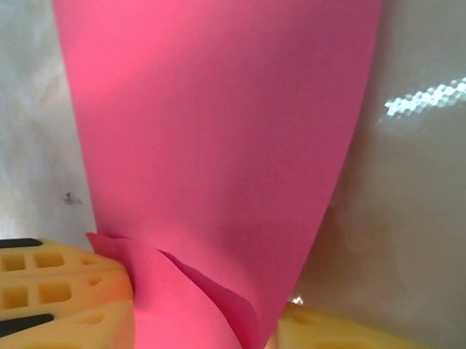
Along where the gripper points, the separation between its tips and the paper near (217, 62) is 3 centimetres.
